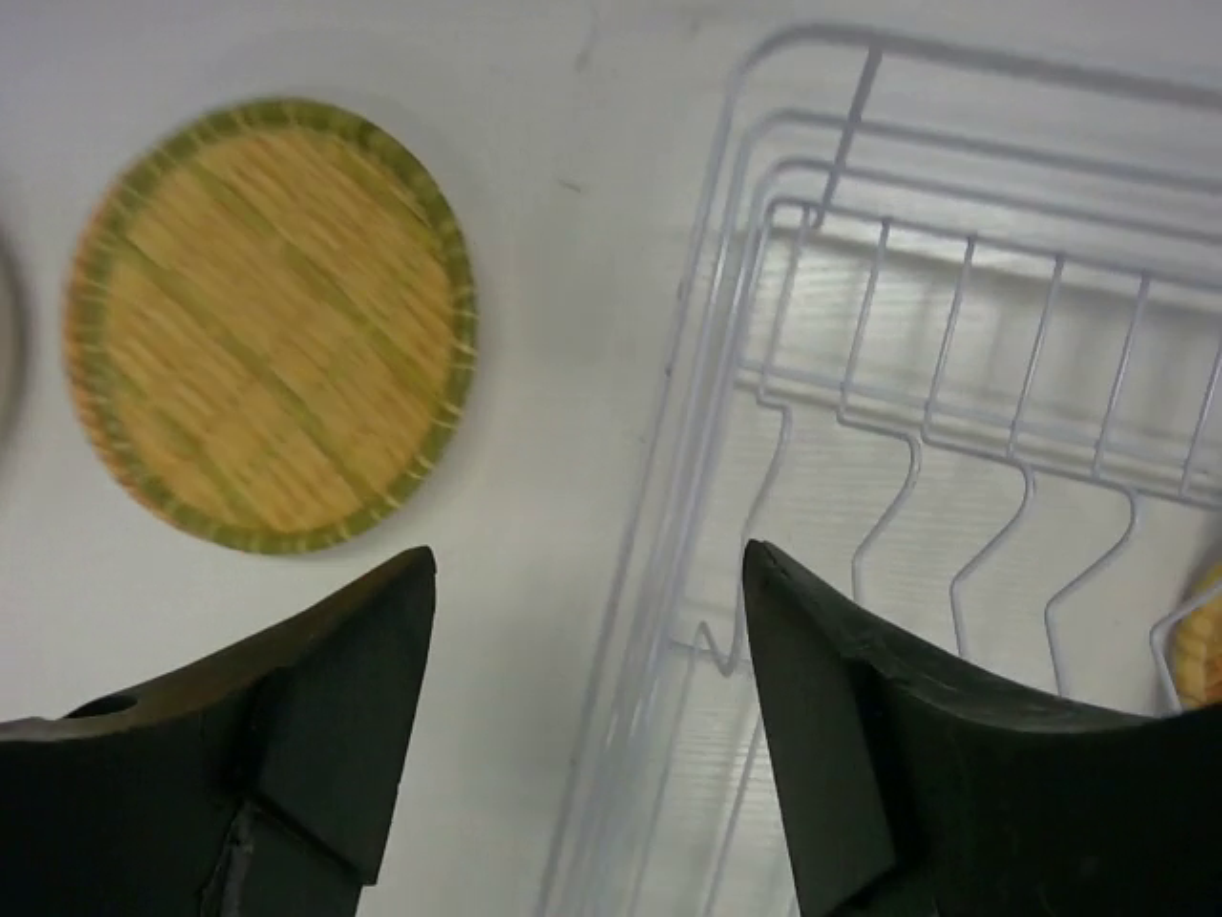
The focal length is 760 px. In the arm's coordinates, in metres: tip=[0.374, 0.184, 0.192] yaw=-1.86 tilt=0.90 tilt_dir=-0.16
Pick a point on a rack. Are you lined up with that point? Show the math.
Rack: at (961, 285)
Where the gripper would land if lowered vertically: (666, 518)
Error right in the picture: about 0.114 m
Error up in the picture: about 0.089 m
Picture right, in the arm's axes = (cos(yaw), sin(yaw)) = (cos(-1.86), sin(-1.86)) = (-0.285, -0.958)
Picture up, in the arm's axes = (-sin(yaw), cos(yaw)) = (0.958, -0.285)
Move = error right * picture right + error up * picture up = 0.114 * (-0.285, -0.958) + 0.089 * (0.958, -0.285) = (0.053, -0.135) m
Goal = tip + move = (0.374, 0.184) + (0.053, -0.135) = (0.427, 0.049) m
Length of the move = sqrt(0.053^2 + (-0.135)^2) = 0.145 m
Lined up (within 0.02 m)? 0.145 >= 0.02, so no
